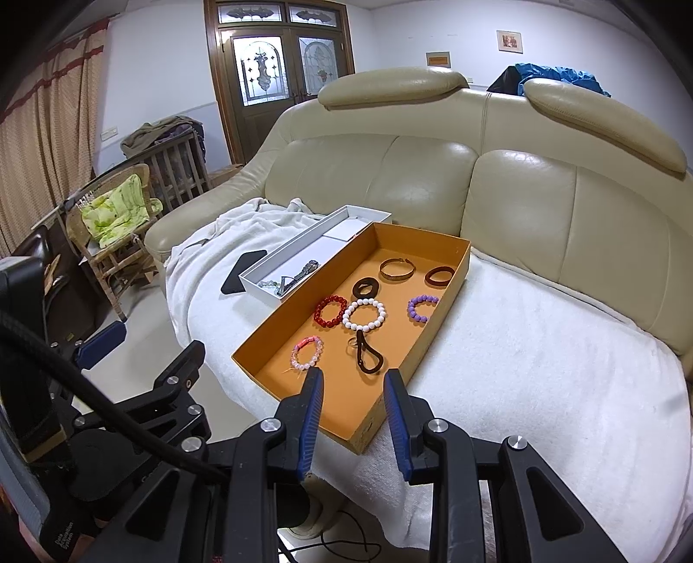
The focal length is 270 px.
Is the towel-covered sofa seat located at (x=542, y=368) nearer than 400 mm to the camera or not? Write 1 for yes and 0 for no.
1
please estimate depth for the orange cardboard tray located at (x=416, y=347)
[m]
0.297 m
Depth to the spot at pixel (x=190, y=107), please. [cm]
171.8 cm
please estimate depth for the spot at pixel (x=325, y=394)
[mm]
324 mm
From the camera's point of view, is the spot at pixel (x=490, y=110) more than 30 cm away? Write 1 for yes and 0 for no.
1
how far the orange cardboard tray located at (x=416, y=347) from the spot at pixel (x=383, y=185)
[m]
0.479 m
